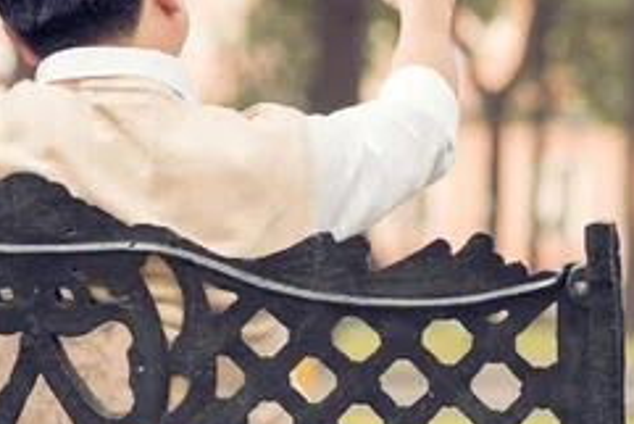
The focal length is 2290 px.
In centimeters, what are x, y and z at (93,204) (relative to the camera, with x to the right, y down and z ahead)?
(-30, -1, 307)

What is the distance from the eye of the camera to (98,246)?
3004 mm

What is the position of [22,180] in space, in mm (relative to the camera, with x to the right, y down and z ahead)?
(-393, -42, 3046)

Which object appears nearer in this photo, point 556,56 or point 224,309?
point 224,309

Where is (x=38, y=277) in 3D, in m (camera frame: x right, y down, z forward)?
(-0.37, 0.09, 3.06)

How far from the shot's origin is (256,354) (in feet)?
10.0

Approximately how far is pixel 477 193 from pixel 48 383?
52.4 metres

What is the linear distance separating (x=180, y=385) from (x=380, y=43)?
26.1 m

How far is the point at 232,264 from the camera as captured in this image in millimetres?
3000

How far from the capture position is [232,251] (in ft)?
10.1

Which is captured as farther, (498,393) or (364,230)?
(498,393)

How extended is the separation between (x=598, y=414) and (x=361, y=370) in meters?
0.31

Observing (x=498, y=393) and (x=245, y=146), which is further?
(x=498, y=393)

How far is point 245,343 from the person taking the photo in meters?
3.07

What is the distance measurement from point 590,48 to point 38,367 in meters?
25.2

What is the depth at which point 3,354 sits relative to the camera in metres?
3.16

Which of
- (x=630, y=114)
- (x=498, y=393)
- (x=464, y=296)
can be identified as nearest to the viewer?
(x=464, y=296)

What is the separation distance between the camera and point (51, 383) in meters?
3.10

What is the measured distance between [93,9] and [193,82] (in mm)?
183

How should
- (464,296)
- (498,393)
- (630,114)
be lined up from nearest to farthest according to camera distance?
(464,296), (498,393), (630,114)

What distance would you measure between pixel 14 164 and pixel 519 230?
52.8 metres

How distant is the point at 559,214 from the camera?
4920 cm

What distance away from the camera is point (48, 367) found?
10.2 ft
